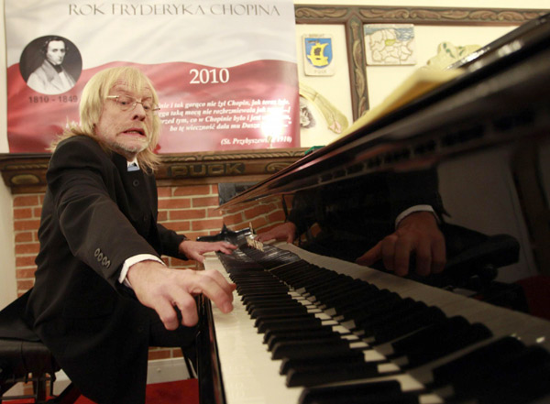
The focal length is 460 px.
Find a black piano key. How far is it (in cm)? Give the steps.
Location: (333, 374)
Opposite edges: (286, 378), (396, 372)
Span in the image = √((396 − 286)² + (378 − 372)²) = 110 px
Actual span ≈ 9.4 cm
Depth = focal length × actual span ÷ span in the image = 460 × 9.4 ÷ 110 = 39.3 cm
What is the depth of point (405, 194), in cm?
41.4
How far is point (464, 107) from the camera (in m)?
0.347
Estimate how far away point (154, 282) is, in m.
0.475
